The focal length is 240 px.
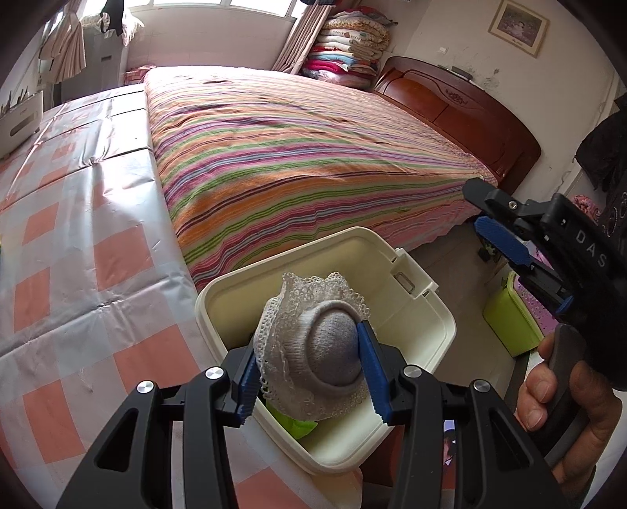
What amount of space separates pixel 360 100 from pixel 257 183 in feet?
4.300

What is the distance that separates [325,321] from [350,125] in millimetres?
650

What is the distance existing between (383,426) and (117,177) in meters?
0.376

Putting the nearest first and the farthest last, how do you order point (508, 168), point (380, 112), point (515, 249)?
point (515, 249)
point (380, 112)
point (508, 168)

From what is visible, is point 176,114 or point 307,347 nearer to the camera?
point 307,347

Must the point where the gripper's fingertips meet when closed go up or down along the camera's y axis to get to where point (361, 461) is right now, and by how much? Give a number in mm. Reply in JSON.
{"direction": "down", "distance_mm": 91}

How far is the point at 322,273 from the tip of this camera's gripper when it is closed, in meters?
0.126

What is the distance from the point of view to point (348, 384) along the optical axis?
0.107 metres

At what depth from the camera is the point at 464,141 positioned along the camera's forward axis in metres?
1.438

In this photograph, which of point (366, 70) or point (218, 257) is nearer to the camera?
point (218, 257)

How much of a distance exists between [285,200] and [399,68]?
245.1 centimetres

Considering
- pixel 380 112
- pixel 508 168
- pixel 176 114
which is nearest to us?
pixel 176 114

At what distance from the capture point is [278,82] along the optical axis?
82.1 cm

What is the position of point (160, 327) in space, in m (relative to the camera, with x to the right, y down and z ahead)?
(-0.106, 0.043, 0.139)

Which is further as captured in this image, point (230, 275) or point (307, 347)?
point (230, 275)

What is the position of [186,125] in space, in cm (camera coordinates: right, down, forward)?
(-23.0, -25.5, 33.6)

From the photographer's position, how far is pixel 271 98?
0.553 meters

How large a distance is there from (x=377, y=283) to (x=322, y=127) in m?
0.380

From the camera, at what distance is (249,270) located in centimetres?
18.4

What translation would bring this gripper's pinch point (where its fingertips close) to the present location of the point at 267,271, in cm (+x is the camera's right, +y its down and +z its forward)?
(-3.8, -3.0, 6.8)

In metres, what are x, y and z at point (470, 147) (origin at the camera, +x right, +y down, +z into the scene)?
(1.229, -0.928, 1.419)

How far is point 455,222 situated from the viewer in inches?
44.14

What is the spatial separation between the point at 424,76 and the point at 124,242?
248.7cm

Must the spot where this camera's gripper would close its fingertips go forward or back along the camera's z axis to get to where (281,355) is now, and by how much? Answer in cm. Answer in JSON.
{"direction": "back", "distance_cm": 3.6}

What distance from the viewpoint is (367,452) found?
4.74 inches

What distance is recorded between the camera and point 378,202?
45.8cm

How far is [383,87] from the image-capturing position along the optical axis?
5.878ft
